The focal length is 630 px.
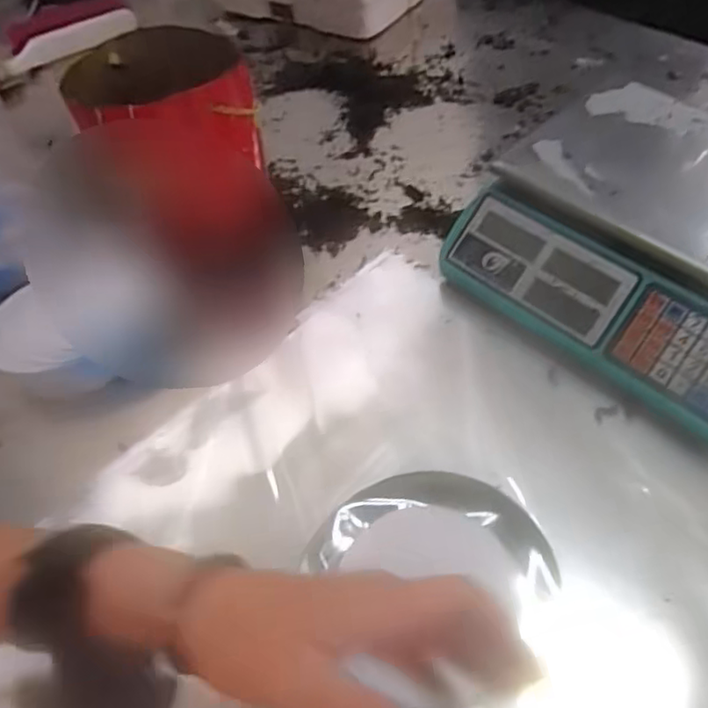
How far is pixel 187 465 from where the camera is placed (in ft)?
1.901

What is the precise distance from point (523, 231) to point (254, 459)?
13.01 inches

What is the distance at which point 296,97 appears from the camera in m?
0.874

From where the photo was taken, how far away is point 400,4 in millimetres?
970

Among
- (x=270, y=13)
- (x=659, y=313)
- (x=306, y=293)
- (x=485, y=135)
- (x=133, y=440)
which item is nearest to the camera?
(x=659, y=313)

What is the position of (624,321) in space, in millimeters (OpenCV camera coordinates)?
(240, -28, 530)

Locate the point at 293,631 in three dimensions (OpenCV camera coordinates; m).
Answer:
(-0.021, 0.104, 0.249)

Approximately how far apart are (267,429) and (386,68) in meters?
0.592

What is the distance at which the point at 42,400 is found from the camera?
61.9 cm

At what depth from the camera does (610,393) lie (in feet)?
1.751

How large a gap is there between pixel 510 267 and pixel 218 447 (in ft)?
1.037

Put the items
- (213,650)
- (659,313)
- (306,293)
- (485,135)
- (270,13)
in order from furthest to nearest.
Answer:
(270,13) > (485,135) > (306,293) > (659,313) > (213,650)

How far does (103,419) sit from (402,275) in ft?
1.022

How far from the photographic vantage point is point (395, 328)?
2.027 feet

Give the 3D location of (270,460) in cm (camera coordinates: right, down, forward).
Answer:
(-7.3, 9.6, 59.5)

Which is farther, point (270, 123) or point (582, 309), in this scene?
point (270, 123)

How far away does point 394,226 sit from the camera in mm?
713

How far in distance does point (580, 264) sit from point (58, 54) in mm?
827

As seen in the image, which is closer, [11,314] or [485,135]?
[11,314]

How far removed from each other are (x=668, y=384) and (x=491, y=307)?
174 mm

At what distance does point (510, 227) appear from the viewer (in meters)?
0.594

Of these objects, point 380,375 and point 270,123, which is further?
point 270,123

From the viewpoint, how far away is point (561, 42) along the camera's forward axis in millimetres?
909
